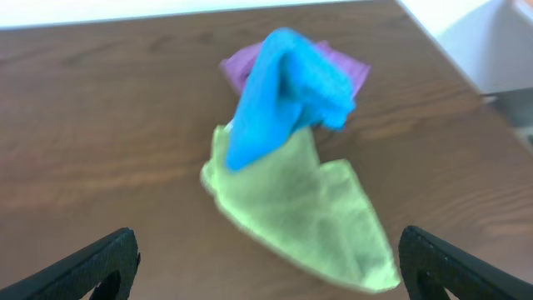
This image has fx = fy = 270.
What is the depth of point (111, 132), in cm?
37.2
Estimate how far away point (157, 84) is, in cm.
42.2
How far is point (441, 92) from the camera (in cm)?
47.0
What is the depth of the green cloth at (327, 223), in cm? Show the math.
Actual span ~ 29.3 cm
Endpoints: (215, 128), (398, 283)
Span in the image = sqrt((398 - 215)**2 + (283 - 128)**2) = 240 px
Depth = focal length * actual span / span in the image = 270 * 29.3 / 240 = 33.0 cm
